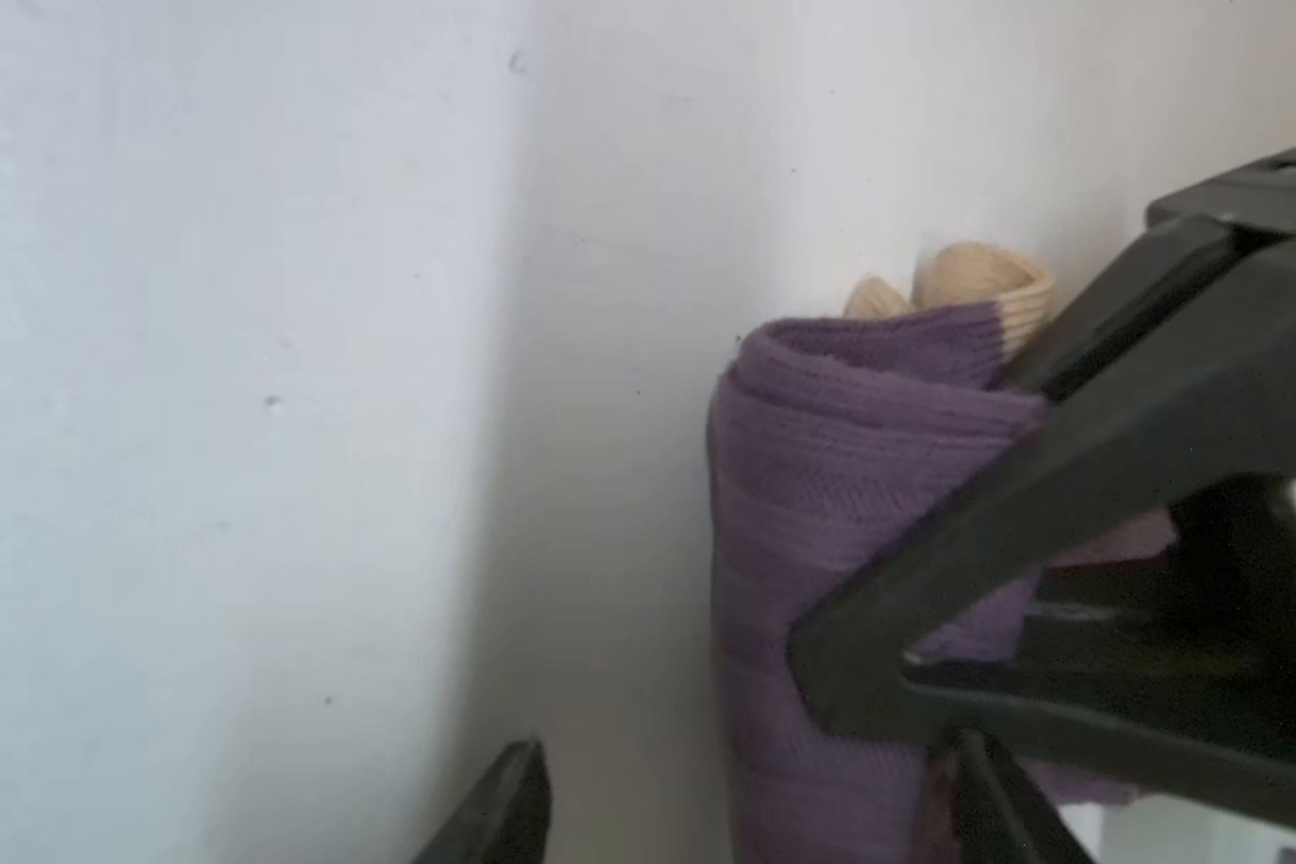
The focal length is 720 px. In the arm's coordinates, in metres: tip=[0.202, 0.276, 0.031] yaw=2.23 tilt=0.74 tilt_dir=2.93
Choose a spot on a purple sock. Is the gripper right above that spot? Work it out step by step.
Purple sock: pixel (770, 583)
Spot straight below the gripper: (653, 706)
Error right in the picture ≈ 0.007 m
Error up in the picture ≈ 0.022 m
Picture right, in the arm's axes = (cos(yaw), sin(yaw)) = (cos(2.23), sin(2.23)) = (-0.612, 0.790)
Picture up, in the arm's axes = (-sin(yaw), cos(yaw)) = (-0.790, -0.612)
Move = error right × picture right + error up × picture up = 0.007 × (-0.612, 0.790) + 0.022 × (-0.790, -0.612) = (-0.022, -0.008) m
Target = tip + move = (0.202, 0.276) + (-0.022, -0.008) = (0.180, 0.268) m
Length of the move = √((-0.022)² + (-0.008)²) = 0.023 m
Lined up (within 0.02 m)? 0.023 ≥ 0.02, so no
